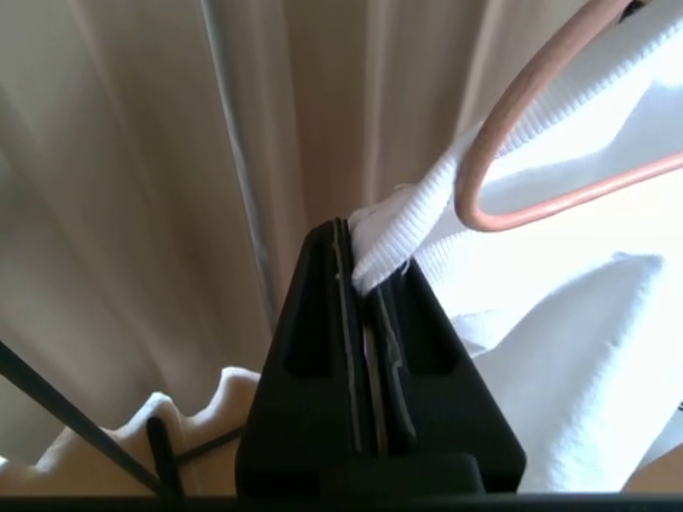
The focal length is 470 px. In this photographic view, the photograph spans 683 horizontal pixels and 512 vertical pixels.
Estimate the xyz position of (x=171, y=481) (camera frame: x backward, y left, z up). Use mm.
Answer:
(-1017, 385, -509)

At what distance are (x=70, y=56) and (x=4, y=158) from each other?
0.144 metres

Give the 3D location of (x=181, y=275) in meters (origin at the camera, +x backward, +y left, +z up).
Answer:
(-0.862, 0.306, -0.036)

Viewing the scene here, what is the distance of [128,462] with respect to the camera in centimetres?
77.8

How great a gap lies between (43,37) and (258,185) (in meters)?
0.321

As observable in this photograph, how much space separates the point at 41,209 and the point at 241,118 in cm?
29.3

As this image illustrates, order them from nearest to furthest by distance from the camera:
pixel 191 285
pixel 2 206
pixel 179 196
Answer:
pixel 2 206, pixel 179 196, pixel 191 285

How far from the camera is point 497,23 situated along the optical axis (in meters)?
0.675

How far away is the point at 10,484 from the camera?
3.394 feet

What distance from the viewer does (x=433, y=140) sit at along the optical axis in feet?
2.692

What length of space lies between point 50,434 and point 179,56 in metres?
0.937

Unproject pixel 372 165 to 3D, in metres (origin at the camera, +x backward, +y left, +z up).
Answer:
(-0.768, -0.048, 0.149)

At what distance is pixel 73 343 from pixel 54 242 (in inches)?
10.04

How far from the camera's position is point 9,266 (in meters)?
0.617

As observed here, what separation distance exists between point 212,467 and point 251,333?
1.103 ft

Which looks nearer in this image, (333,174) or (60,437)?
(333,174)

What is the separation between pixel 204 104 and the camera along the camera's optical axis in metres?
0.584

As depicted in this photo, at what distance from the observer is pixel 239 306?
0.937 m

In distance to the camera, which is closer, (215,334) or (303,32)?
(303,32)

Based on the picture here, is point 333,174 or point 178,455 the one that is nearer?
point 333,174

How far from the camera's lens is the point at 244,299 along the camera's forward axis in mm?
914

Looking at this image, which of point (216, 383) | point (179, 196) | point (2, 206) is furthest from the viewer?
point (216, 383)

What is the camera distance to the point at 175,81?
1.847 feet
